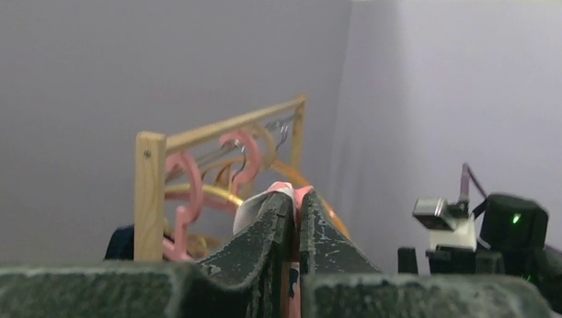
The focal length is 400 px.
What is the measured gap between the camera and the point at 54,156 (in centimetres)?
71.8

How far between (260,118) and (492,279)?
0.619m

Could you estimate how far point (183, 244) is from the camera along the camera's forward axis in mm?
449

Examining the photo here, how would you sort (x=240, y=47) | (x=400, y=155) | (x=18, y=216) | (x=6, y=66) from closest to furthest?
1. (x=6, y=66)
2. (x=18, y=216)
3. (x=240, y=47)
4. (x=400, y=155)

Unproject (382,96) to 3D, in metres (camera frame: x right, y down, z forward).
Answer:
(0.277, -0.172, 1.058)

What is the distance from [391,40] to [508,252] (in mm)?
710

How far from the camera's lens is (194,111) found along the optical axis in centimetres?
86.3

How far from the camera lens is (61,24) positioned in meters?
0.668

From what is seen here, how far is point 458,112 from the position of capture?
908mm

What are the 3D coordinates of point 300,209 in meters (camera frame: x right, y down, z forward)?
(0.006, 0.016, 0.124)

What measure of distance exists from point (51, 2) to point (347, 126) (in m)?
0.770

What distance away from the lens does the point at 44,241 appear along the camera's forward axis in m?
0.748

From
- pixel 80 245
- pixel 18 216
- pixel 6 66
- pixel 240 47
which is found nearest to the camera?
pixel 6 66

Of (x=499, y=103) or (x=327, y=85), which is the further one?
(x=327, y=85)

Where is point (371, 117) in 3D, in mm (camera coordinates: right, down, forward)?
(254, -117, 1091)

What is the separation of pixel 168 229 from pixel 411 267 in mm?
287

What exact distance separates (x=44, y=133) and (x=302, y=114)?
499 millimetres

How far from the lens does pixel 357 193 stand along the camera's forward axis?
3.780 feet

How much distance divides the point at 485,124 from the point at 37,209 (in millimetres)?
913

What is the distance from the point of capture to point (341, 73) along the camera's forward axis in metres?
1.137

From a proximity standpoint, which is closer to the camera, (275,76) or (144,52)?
(144,52)

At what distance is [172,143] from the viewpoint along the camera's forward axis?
39.1 cm
